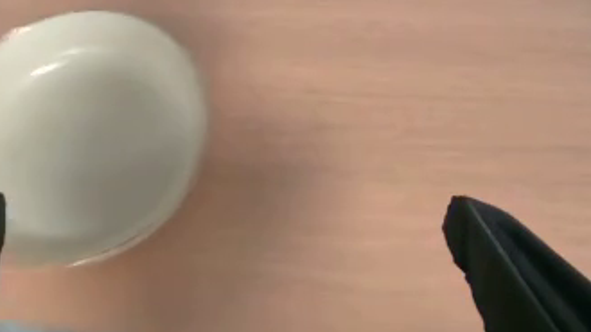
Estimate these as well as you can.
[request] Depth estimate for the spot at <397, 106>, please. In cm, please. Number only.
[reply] 31
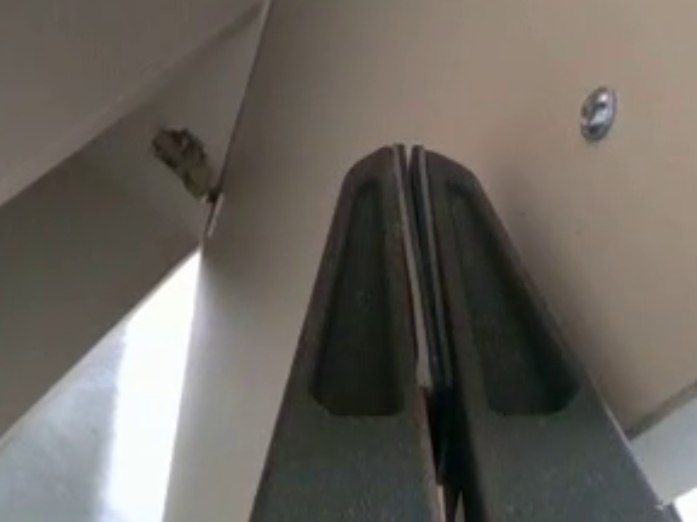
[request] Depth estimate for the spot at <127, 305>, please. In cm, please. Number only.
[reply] 66
